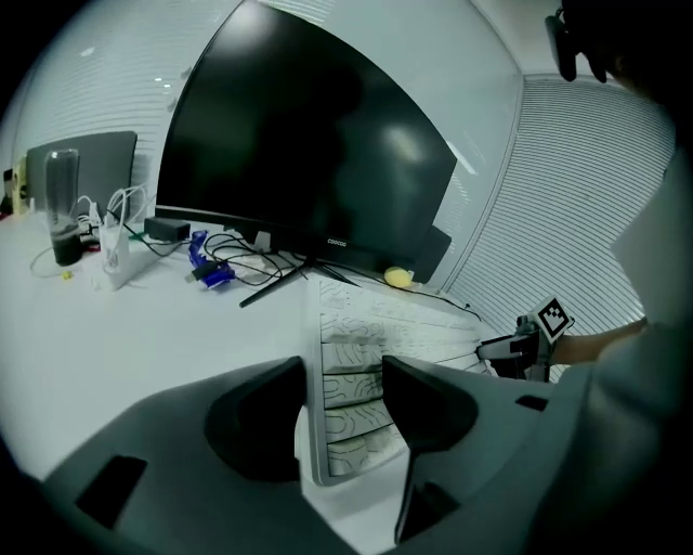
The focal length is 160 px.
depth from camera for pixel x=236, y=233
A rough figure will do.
14 inches
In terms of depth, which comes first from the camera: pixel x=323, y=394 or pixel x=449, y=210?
Pixel x=323, y=394
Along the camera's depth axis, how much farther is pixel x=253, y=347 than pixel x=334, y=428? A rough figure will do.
4 inches
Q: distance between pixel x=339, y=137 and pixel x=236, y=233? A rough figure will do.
12 inches
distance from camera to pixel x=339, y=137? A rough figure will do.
9 inches
